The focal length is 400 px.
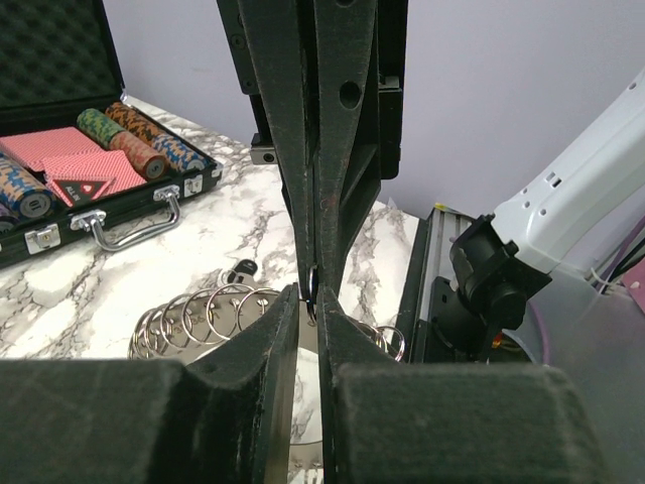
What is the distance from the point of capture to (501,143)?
24.35 inches

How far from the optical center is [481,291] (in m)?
0.375

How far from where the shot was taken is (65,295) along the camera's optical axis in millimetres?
360

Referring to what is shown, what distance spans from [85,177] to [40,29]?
0.226 m

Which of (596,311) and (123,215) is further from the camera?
(596,311)

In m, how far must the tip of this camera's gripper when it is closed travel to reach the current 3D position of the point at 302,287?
0.007

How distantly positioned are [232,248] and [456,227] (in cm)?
39.5

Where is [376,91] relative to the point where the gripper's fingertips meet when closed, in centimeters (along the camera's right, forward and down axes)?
(2.7, 1.2, -8.2)

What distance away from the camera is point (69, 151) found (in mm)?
482

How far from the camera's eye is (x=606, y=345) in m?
0.543

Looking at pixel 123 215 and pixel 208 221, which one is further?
pixel 208 221

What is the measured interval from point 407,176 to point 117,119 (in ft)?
1.525

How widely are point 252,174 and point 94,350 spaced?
36.2 centimetres

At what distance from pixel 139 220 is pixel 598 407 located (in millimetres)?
575

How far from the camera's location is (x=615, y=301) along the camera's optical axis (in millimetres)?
639

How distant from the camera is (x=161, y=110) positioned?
69.7cm

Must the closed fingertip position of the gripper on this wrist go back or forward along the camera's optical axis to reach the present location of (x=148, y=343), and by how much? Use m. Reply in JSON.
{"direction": "forward", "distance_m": 0.197}

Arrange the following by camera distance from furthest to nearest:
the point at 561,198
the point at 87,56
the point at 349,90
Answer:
the point at 87,56
the point at 561,198
the point at 349,90

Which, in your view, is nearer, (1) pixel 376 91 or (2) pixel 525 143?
(1) pixel 376 91

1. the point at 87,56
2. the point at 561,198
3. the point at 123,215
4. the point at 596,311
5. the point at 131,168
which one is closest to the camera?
the point at 561,198

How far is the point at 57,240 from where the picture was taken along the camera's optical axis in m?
0.383

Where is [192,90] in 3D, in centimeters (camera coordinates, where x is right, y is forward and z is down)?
(-24.1, 71.5, -28.5)

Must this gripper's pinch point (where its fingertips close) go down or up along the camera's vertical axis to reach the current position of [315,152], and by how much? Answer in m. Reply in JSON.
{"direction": "up", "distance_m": 0.055}

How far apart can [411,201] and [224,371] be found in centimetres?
67.6

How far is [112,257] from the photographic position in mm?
411

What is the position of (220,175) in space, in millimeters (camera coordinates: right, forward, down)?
(-145, 544, -98)

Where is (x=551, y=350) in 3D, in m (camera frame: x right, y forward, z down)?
(0.289, 0.499, 0.132)
